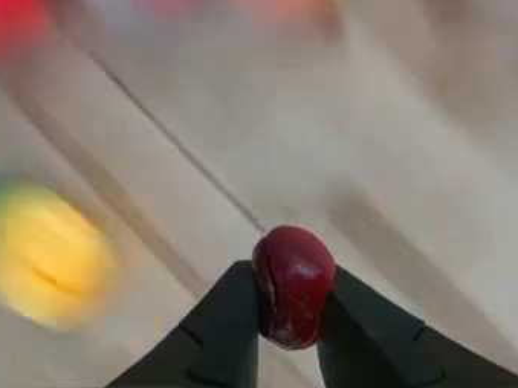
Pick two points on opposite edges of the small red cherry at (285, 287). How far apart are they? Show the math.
Actual span ≈ 1.4 cm
Edges: (259, 287), (332, 287)
Span in the image = 332 - 259 = 73 px
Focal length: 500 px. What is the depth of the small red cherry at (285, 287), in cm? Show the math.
Distance from the camera = focal length · actual span / span in the image = 500 · 1.4 / 73 = 9.6 cm
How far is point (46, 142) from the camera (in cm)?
24.0
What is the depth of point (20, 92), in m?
0.24
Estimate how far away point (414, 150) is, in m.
0.20
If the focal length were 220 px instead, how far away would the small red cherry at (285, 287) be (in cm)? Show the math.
Distance from the camera = focal length · actual span / span in the image = 220 · 1.4 / 73 = 4.2 cm
